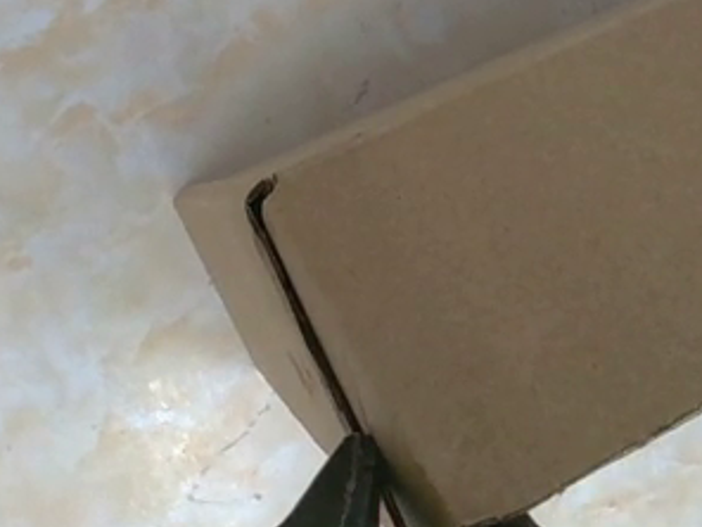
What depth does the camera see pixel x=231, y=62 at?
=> I'd estimate 317 millimeters.
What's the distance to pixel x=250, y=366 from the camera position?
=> Somewhere near 327 millimeters.
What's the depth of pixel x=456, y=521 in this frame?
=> Close to 122 millimeters.
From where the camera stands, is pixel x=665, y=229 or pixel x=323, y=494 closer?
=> Pixel x=323, y=494 is closer to the camera.
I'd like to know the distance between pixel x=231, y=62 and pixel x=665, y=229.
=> About 199 millimeters, straight-line.
